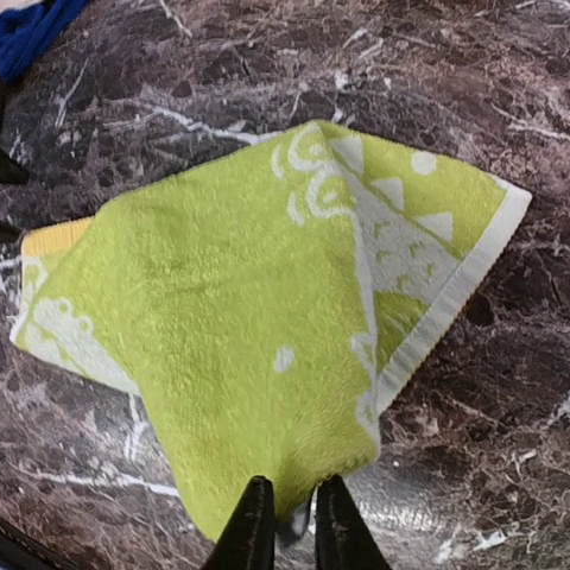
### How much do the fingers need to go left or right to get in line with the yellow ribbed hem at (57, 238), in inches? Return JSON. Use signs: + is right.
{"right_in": -6.8}

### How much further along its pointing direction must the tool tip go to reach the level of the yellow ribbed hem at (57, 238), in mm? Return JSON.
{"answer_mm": 190}

